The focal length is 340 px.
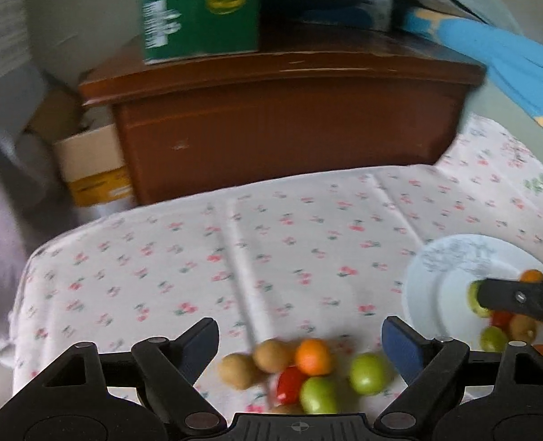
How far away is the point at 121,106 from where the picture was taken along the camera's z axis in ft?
1.07

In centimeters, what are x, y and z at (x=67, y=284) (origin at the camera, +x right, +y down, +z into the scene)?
(-22.1, 6.5, 30.8)

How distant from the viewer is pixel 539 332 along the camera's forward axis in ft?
0.78

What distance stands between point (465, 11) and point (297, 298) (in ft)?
1.64

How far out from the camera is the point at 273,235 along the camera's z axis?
14.04 inches

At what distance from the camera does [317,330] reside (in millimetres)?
270

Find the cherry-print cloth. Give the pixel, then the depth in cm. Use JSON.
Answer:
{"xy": [256, 255], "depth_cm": 33.6}

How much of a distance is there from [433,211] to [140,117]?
36.5 centimetres

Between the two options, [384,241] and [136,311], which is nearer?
[136,311]

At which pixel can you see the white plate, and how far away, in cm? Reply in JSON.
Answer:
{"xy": [427, 291], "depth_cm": 28.4}

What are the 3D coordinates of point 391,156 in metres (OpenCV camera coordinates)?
(0.168, -0.093, 0.448)

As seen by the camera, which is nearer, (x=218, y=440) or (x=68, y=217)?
(x=218, y=440)

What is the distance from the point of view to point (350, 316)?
0.28 meters

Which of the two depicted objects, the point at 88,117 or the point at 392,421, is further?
the point at 88,117

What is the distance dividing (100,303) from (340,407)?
239 mm

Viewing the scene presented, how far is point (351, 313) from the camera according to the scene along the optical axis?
28.2 cm

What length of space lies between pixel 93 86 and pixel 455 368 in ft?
1.20

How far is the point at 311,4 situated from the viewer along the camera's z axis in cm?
50.2

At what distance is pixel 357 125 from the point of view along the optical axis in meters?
0.41
